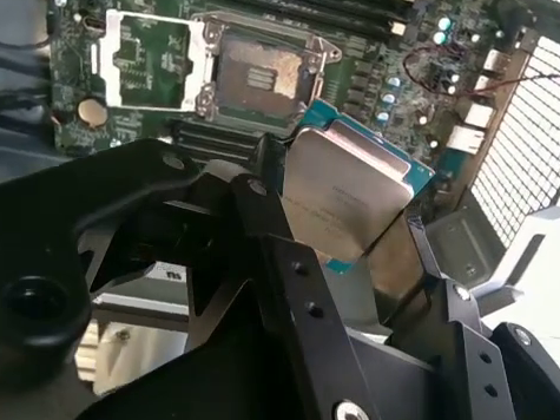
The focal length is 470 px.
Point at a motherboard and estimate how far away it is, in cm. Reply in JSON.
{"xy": [201, 39], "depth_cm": 30.8}
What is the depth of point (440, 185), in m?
0.369
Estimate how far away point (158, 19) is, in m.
0.308
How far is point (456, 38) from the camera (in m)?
0.317
